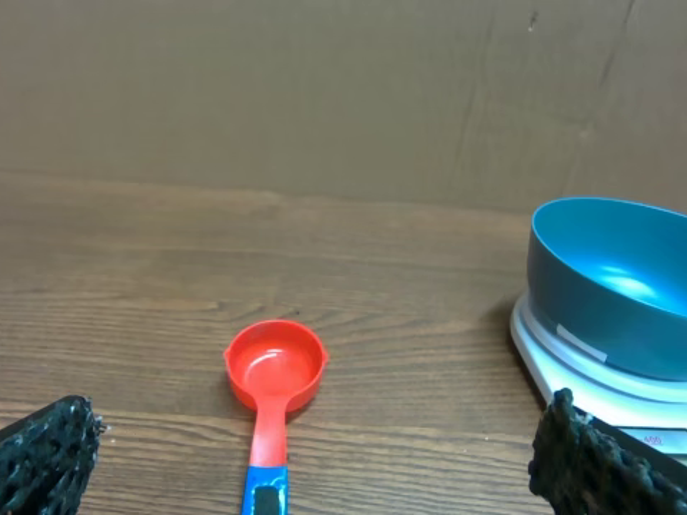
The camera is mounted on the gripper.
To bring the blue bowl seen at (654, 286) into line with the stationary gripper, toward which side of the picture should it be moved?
left

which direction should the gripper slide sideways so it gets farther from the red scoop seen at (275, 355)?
right

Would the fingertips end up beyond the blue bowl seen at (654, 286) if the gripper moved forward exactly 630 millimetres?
yes

